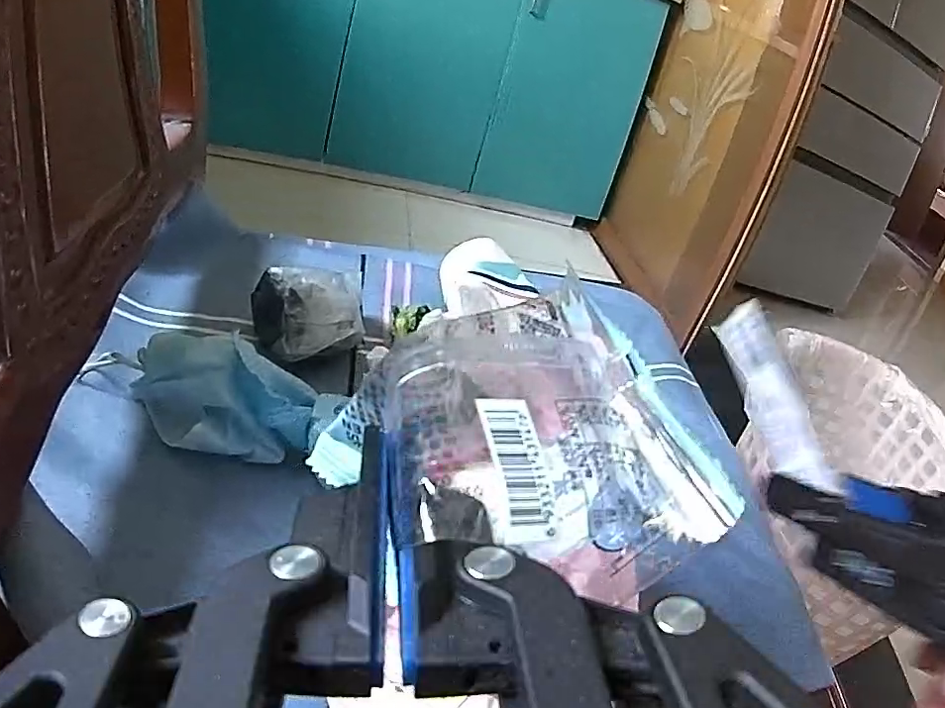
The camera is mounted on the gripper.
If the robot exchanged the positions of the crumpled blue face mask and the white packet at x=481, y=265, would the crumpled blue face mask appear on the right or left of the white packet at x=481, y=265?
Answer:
Right
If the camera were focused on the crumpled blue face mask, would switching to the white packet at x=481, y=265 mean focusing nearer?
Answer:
No
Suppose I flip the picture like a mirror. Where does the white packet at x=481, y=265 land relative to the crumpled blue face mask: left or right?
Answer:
Left
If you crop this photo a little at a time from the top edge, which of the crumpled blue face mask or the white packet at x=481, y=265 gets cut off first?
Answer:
The white packet
